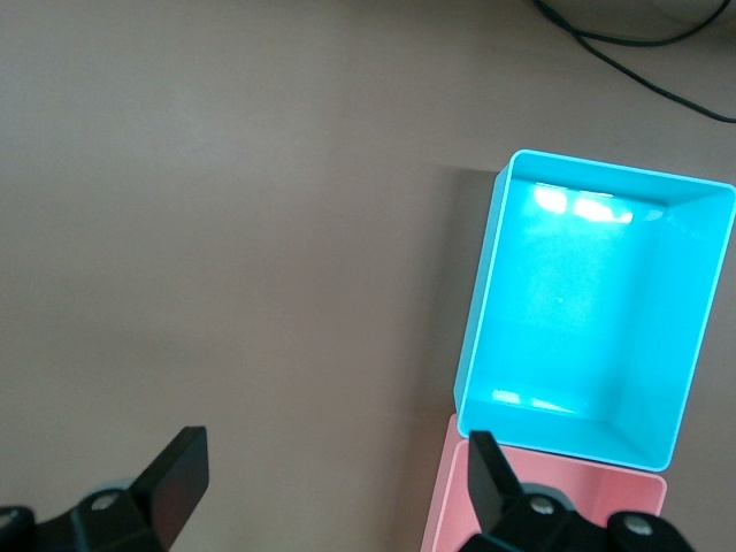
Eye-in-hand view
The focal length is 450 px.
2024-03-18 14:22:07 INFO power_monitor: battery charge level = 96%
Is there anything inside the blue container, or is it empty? It looks empty
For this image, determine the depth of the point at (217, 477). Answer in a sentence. Its depth is about 618 mm.
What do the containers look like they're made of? Smooth, shiny plastic
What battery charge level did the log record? The log recorded a battery charge level of 96%.
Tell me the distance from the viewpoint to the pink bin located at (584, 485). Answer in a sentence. The pink bin located at (584, 485) sits about 600 mm away.
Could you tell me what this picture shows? A bright blue bin and a partly hidden pink one sit on a plain greyish surface, with black gripper fingers at the bottom and a dark cable at the top right.
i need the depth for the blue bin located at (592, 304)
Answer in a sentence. The depth is 577 mm.
